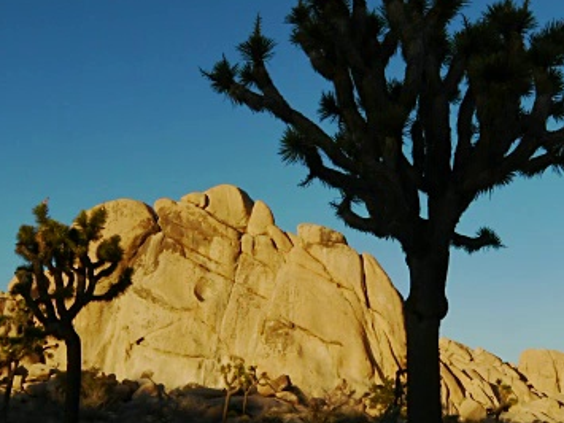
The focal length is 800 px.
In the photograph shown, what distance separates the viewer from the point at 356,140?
31.3ft

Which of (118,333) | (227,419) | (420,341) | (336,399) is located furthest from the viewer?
(118,333)

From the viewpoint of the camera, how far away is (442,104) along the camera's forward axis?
9914 mm

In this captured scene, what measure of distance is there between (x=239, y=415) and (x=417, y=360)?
103 feet

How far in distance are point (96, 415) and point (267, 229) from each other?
32.8 metres

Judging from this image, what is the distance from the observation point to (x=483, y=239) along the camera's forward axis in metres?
11.2

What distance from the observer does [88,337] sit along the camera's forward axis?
197 ft

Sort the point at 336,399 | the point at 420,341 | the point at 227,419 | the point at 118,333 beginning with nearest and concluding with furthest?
the point at 420,341 → the point at 227,419 → the point at 336,399 → the point at 118,333

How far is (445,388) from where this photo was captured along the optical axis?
52.9 metres

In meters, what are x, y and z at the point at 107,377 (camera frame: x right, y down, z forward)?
(-9.84, 9.38, 45.65)

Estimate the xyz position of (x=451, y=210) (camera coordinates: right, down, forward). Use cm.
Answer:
(203, -1, 947)

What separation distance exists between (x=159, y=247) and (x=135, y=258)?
6.33 feet

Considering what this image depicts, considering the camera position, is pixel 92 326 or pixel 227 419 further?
pixel 92 326

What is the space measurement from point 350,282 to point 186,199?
15.5 meters

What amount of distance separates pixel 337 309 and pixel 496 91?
4844 centimetres

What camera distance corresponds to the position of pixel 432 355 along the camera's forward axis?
9.20 m

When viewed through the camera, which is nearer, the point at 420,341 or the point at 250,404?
the point at 420,341

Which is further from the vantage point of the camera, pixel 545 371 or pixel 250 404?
pixel 545 371

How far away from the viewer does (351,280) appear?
195 feet

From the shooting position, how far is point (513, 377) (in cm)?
6231

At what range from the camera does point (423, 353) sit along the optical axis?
9217 millimetres

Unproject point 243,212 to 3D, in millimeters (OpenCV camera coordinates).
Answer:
(-3061, 76, 65148)

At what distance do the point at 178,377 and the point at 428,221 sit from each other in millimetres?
48366
